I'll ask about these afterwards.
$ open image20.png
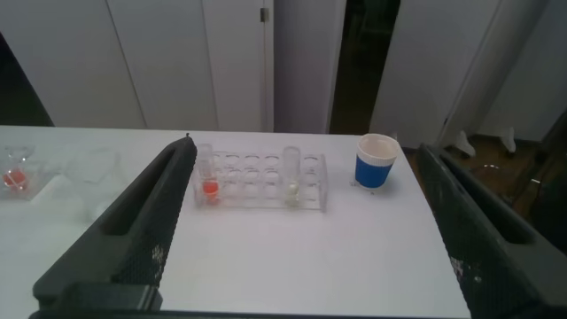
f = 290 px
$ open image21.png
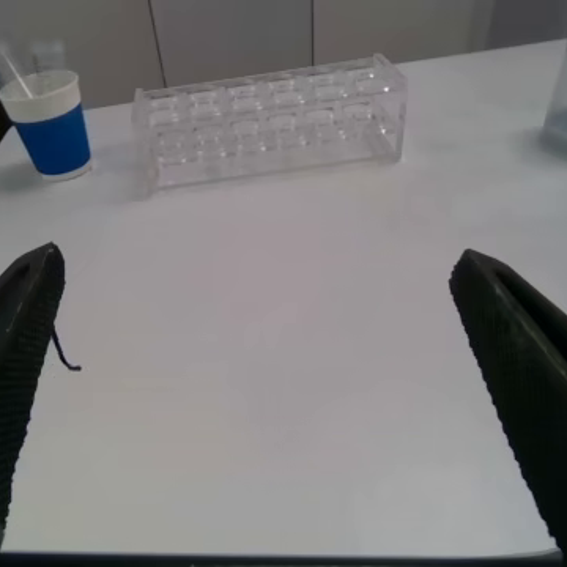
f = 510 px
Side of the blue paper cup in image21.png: left.
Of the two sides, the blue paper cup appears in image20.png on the right.
